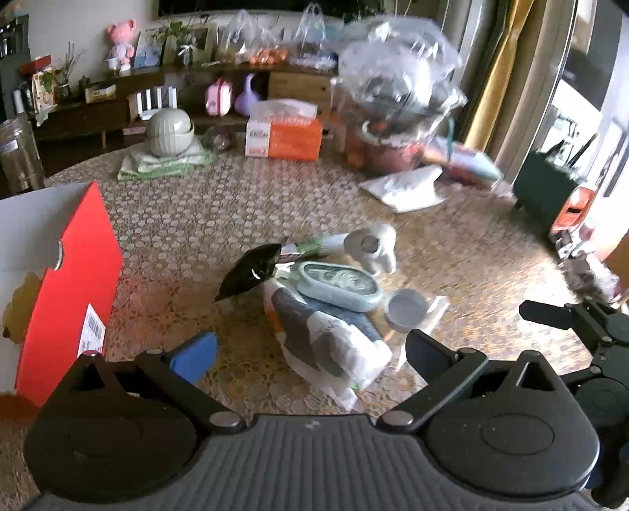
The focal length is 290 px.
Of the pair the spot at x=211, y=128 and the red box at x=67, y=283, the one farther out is the spot at x=211, y=128.
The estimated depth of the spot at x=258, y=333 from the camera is 0.259 metres.
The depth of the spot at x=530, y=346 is 0.281 metres.
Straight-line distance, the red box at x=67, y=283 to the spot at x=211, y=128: 0.436 metres.
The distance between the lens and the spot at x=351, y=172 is 0.502 metres.
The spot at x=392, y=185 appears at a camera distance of 0.459 metres.
